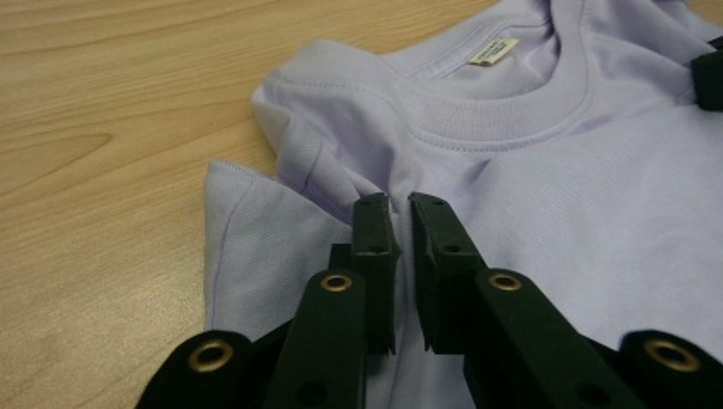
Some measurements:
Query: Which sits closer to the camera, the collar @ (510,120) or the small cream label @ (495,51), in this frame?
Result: collar
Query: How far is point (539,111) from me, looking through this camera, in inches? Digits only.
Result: 5.6
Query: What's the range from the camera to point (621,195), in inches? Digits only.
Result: 4.8
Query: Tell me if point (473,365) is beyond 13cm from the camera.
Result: no
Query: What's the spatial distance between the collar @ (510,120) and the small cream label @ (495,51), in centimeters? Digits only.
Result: 4.6
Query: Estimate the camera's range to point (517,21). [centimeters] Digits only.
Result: 17.3
